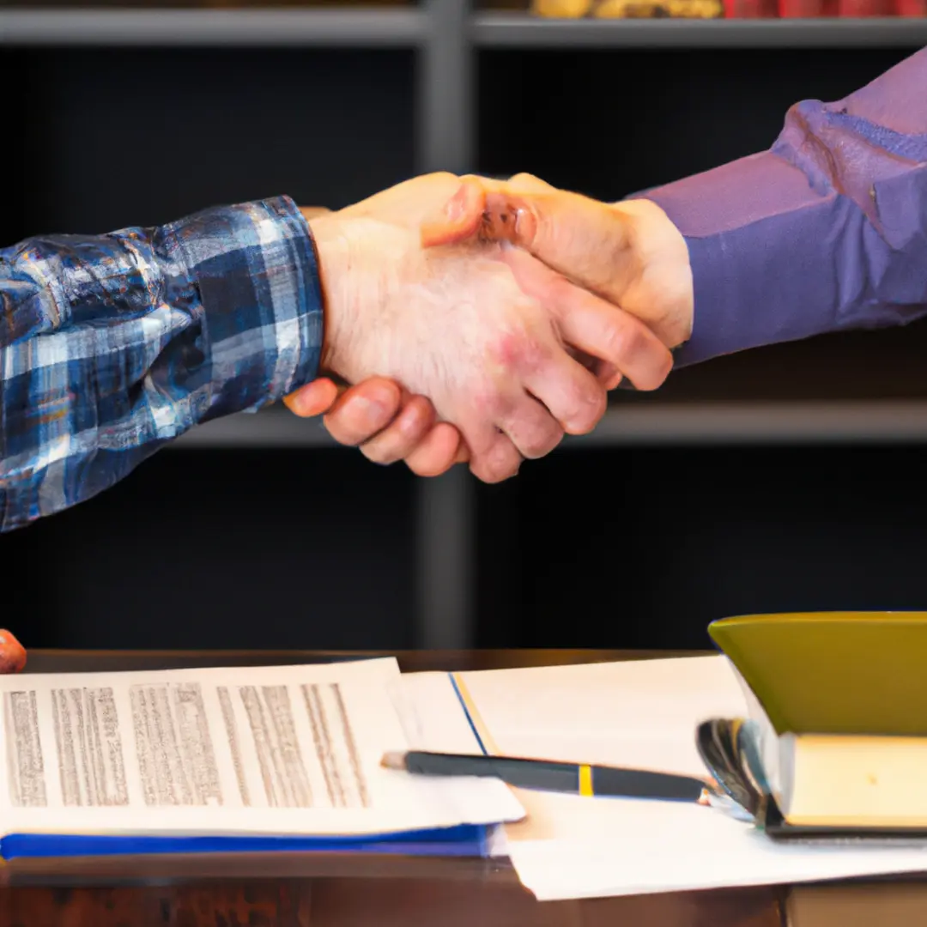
Report the depth value at the shirt cuff near x=245, y=302.
1) 93.4 cm
2) 39.7 cm
3) 143.1 cm
4) 60.9 cm
1
Estimate the camera's range to the black ballpoint pen near x=556, y=775.
1) 125.7 cm
2) 73.1 cm
2
So which is further, the surface at x=51, y=428 or the surface at x=691, y=342?
1) the surface at x=691, y=342
2) the surface at x=51, y=428
1
Which is closer to the camera if you compare the surface at x=551, y=329 and the surface at x=749, y=767?
1) the surface at x=749, y=767
2) the surface at x=551, y=329
1
